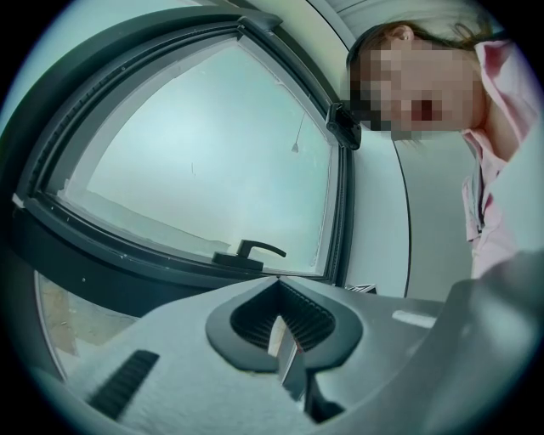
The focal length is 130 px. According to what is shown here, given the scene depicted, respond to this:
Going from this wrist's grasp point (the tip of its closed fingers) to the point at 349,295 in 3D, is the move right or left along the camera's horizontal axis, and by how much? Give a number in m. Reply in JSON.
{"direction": "right", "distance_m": 0.040}

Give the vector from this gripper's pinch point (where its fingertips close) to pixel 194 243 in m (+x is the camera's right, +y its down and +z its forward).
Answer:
(-0.167, 0.003, 0.116)

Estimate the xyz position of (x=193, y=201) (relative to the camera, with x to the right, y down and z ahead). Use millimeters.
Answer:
(-162, -26, 229)

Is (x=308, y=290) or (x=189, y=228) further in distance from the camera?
(x=189, y=228)

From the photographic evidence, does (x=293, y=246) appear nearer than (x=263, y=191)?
No

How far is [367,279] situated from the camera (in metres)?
0.43

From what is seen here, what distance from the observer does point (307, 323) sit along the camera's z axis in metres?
0.07

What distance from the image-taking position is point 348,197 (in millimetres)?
582

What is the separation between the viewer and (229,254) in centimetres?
24.4

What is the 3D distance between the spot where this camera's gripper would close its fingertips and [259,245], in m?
0.18

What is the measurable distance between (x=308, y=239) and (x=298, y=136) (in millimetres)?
425

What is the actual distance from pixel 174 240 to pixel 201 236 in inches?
2.01

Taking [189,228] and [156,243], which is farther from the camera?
[189,228]

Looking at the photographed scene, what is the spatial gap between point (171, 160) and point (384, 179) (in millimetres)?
819

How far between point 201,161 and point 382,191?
0.73 metres

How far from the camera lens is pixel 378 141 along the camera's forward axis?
23.27 inches

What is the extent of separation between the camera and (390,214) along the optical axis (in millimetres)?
460

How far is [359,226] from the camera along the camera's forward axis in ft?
1.77

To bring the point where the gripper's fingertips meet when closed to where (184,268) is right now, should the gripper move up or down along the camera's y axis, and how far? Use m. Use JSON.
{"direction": "down", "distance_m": 0.026}

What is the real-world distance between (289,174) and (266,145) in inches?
4.83

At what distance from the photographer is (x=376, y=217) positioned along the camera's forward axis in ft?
1.65

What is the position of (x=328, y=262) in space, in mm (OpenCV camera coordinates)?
(222, 201, 496)

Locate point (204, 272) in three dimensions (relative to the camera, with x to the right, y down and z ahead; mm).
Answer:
(-113, 92, 180)

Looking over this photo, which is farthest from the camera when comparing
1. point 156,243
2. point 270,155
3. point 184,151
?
point 270,155

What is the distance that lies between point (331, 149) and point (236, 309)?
2.835 ft

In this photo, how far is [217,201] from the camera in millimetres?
262

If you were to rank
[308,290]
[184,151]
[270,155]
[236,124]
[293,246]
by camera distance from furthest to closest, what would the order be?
[293,246] → [270,155] → [236,124] → [184,151] → [308,290]
